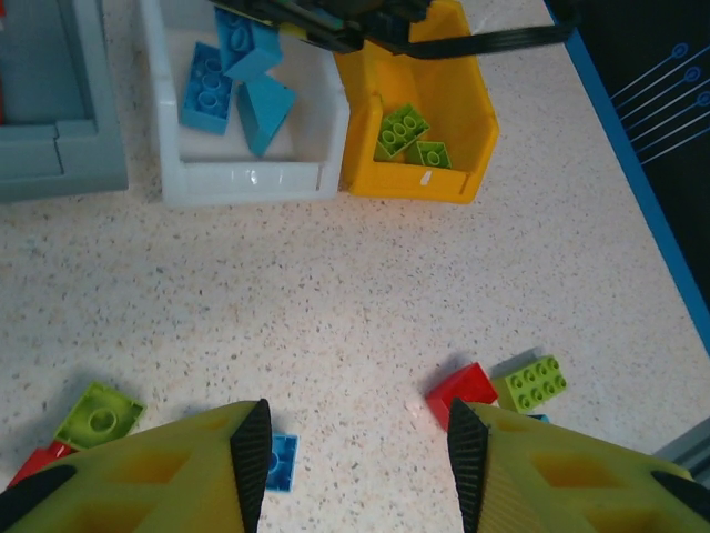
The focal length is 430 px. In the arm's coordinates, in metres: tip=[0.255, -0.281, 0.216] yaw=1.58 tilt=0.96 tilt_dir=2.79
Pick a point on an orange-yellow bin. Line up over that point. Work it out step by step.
Orange-yellow bin: pixel (416, 183)
Spot straight below the gripper: (211, 436)
Error right in the picture ≈ 0.131 m
Error up in the picture ≈ 0.195 m
Picture right, in the arm's axes = (cos(yaw), sin(yaw)) = (cos(1.58), sin(1.58)) = (-0.009, 1.000)
Picture up, in the arm's axes = (-sin(yaw), cos(yaw)) = (-1.000, -0.009)
Move = error right · picture right + error up · picture up = 0.131 · (-0.009, 1.000) + 0.195 · (-1.000, -0.009) = (-0.196, 0.129) m
Target = tip + move = (0.255, -0.281) + (-0.196, 0.129) = (0.059, -0.152) m
Distance to move = √((-0.196)² + 0.129²) = 0.235 m
Lined up to begin with (within 0.02 m)? 0.235 ≥ 0.02, so no
